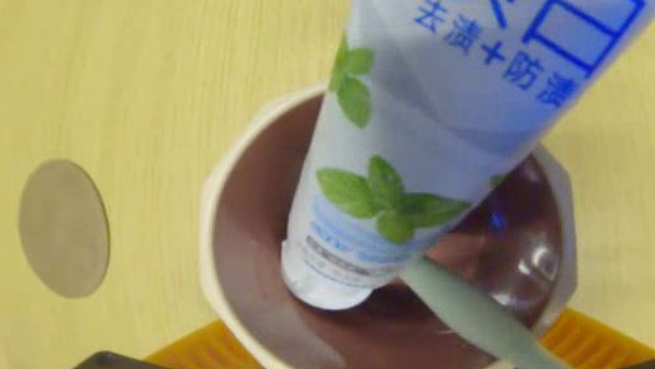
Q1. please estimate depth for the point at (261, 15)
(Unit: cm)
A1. 19.2

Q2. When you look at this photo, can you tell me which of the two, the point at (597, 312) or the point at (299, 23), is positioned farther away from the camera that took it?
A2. point at (299, 23)

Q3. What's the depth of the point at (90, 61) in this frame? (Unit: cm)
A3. 22.1

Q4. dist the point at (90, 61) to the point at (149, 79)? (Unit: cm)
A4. 5.9

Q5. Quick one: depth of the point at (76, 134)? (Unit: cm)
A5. 21.7

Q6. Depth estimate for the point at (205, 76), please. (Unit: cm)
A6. 19.8

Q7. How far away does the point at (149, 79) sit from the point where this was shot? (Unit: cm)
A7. 20.7

